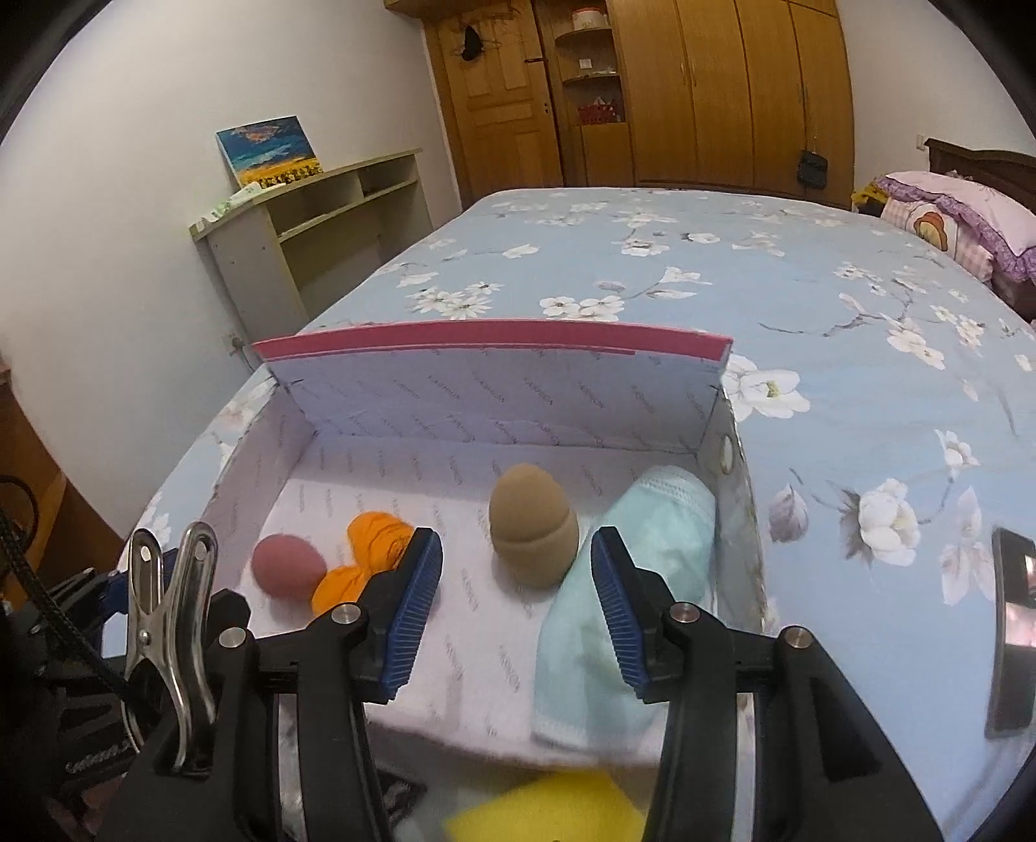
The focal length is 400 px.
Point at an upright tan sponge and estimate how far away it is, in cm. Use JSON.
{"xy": [533, 535], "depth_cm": 16.3}
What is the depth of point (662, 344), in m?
0.158
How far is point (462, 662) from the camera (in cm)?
16.1
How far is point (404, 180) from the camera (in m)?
1.668
